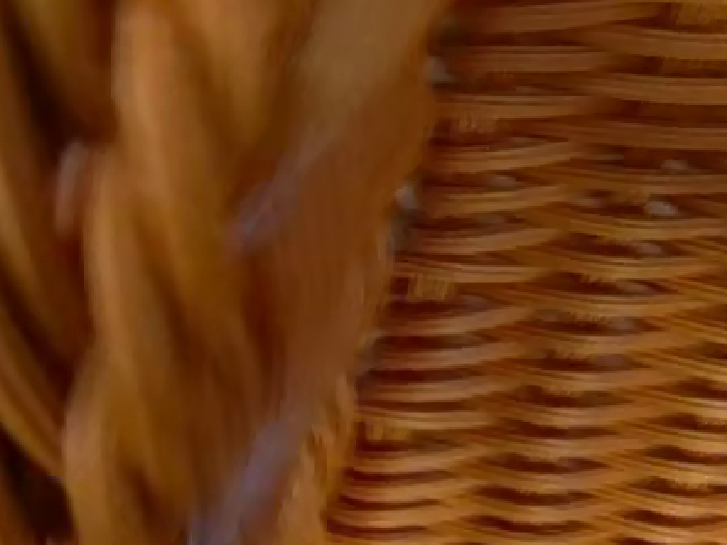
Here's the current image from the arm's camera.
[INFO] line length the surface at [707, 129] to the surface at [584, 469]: 2.1 inches
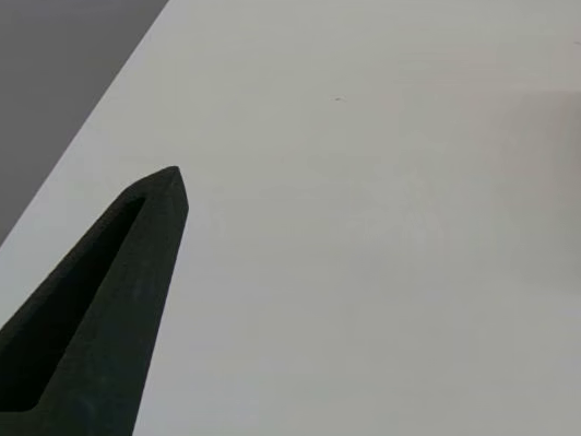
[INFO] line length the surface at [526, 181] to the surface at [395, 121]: 4.3 inches
